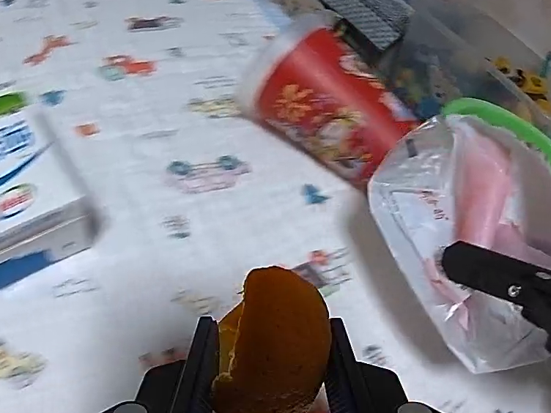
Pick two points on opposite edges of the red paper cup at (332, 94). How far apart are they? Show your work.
True size ≈ 7.2 cm
Endpoints: (291, 143), (361, 61)
Apparent size = √((361 − 291)² + (143 − 61)²) = 108 px
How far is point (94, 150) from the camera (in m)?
0.266
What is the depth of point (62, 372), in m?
0.177
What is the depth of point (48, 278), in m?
0.203
